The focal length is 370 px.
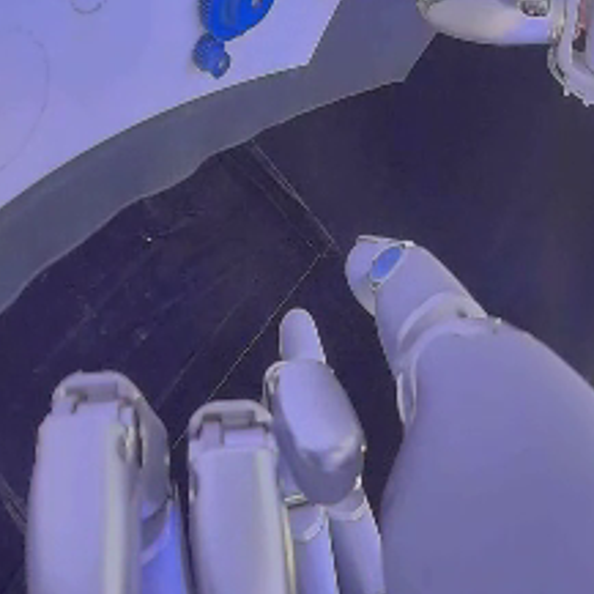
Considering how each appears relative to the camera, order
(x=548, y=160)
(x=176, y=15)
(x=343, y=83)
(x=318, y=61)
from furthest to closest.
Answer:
1. (x=548, y=160)
2. (x=343, y=83)
3. (x=318, y=61)
4. (x=176, y=15)

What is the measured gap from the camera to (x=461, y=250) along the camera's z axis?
985 millimetres

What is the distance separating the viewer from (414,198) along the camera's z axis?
98.8 cm

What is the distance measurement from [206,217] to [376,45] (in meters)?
0.57

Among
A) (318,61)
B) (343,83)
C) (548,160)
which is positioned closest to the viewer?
(318,61)

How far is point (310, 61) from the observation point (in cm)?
37.3

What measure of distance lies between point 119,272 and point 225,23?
0.65 metres

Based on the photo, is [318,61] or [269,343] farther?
[269,343]

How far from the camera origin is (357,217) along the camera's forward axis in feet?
3.52

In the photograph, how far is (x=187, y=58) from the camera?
235 mm

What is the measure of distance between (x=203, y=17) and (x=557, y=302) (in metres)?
1.09

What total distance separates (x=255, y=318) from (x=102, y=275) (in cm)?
34.4

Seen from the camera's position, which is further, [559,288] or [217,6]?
[559,288]

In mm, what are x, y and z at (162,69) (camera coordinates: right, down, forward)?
(-89, -115, 224)

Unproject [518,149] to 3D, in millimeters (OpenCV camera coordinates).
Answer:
(546, -334, 830)

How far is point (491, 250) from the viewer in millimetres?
953

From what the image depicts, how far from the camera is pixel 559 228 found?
0.85m

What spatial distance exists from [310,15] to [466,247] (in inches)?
32.47

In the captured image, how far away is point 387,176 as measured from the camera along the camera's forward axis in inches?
38.60

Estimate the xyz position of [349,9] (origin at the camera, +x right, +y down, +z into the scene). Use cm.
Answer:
(3.8, -23.7, 34.8)

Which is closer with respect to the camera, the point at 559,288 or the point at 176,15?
the point at 176,15

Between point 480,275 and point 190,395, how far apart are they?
807mm

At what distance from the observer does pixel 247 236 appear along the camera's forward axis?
95.6cm
